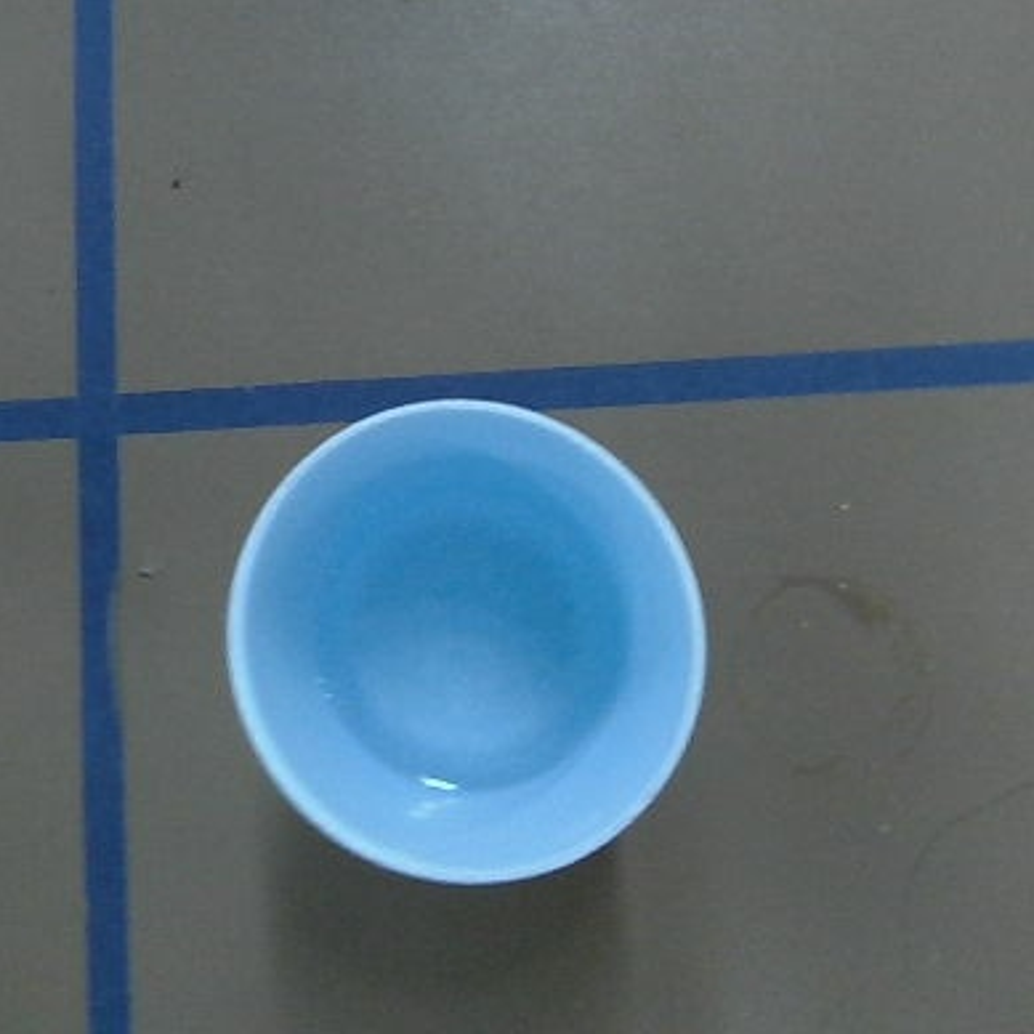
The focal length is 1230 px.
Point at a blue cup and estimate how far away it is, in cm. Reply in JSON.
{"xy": [463, 623], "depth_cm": 27.3}
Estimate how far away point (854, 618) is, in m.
0.273
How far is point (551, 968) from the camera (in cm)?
26.5
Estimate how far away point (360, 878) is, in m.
0.272
